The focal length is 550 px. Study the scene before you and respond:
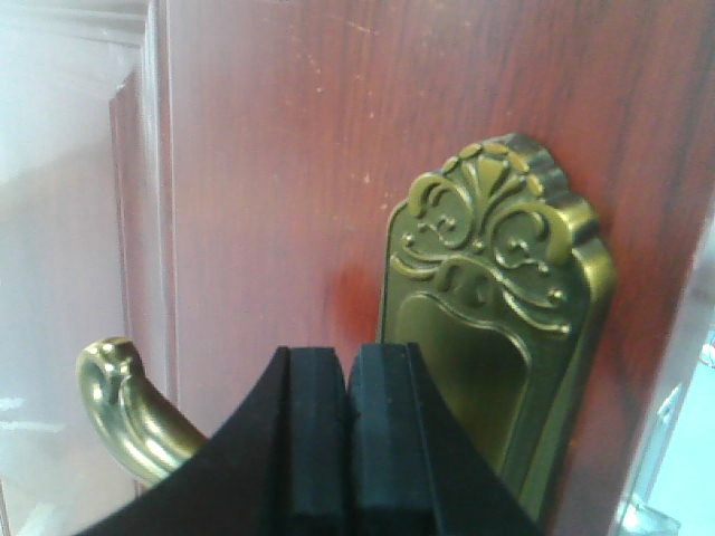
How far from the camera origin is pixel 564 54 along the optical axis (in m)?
0.11

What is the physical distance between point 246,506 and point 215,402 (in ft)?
0.71

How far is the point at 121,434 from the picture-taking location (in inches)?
6.21

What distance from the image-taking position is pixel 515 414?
0.12m

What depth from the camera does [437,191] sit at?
0.436 feet

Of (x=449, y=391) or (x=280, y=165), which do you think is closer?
(x=449, y=391)

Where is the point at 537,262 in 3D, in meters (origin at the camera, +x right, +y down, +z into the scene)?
(0.040, 0.004, 0.116)

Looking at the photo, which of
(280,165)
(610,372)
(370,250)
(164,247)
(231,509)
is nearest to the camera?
(231,509)

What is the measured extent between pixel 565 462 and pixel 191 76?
0.18m

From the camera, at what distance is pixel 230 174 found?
0.21m

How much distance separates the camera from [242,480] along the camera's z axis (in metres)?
0.07

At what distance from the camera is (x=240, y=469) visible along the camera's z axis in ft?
0.23

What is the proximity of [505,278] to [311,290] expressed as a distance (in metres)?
0.08

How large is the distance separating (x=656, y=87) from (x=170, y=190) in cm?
20.7

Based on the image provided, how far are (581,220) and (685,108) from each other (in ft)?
0.09

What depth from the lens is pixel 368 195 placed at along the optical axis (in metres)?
0.17

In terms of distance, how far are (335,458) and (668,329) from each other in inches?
2.65

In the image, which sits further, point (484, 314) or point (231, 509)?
point (484, 314)

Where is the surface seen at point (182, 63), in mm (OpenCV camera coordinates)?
(-64, -71, 218)

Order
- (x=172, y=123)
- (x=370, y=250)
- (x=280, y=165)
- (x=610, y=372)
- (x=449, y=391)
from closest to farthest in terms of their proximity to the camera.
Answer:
1. (x=610, y=372)
2. (x=449, y=391)
3. (x=370, y=250)
4. (x=280, y=165)
5. (x=172, y=123)

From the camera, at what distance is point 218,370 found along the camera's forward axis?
0.845 ft

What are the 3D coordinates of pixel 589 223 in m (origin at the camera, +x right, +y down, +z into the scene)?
(0.048, -0.004, 0.109)

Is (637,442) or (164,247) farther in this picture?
(164,247)
